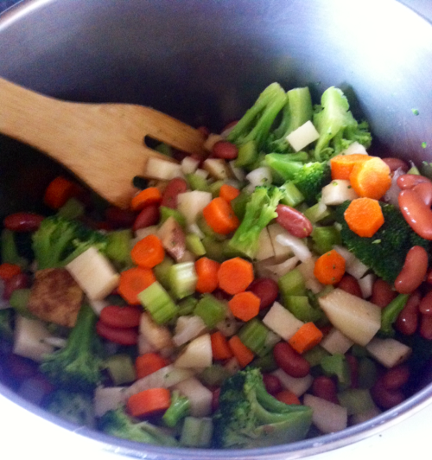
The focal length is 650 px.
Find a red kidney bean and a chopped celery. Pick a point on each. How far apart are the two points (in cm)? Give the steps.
Red kidney bean: pixel (412, 271), depth: about 26.1 cm
Chopped celery: pixel (158, 303), depth: about 27.8 cm
Offset in the image plane: about 10.4 cm
Depth offset = 27.8 - 26.1 = 1.7 cm
Distance = sqrt(offset in the image plane^2 + depth offset^2) = sqrt(10.4^2 + 1.7^2) = 10.5 cm
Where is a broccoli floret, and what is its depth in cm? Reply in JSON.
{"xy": [256, 415], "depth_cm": 24.8}
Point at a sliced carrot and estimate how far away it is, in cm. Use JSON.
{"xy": [371, 178], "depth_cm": 28.2}
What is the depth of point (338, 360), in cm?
26.8
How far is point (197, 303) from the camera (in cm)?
28.5
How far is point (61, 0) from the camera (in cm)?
27.7
